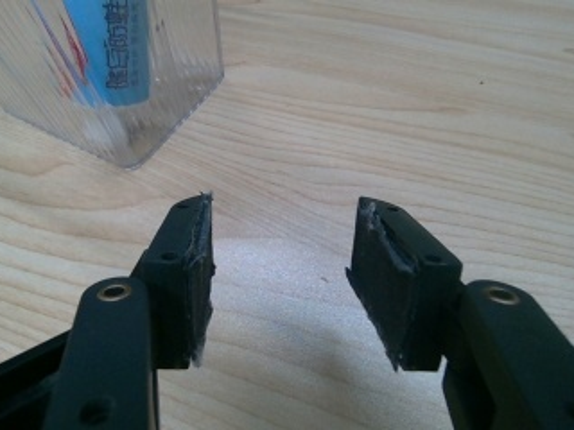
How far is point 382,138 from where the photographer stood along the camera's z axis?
18.1cm

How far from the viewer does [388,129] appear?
18.4 centimetres

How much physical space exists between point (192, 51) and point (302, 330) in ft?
0.42

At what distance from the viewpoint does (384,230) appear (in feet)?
0.30

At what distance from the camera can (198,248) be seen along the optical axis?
0.270 feet

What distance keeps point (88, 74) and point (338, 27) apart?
0.15 m

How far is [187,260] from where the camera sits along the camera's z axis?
0.246ft

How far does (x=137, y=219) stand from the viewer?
15.9 centimetres

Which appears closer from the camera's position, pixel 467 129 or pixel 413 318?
pixel 413 318

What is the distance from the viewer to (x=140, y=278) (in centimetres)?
7.3

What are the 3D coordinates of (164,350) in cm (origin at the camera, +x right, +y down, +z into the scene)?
(-2.5, 2.7, 7.7)

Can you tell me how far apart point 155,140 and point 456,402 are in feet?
0.51

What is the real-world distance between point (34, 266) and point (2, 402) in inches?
4.22

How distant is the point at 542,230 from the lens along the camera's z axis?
0.15m

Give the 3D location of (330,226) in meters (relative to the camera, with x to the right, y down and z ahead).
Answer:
(0.017, 0.005, 0.156)

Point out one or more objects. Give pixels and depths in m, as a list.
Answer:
- box (144,99): 0.158 m
- tube (112,54): 0.133 m

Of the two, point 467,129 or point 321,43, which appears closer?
point 467,129

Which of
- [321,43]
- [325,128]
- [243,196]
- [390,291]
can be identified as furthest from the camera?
[321,43]
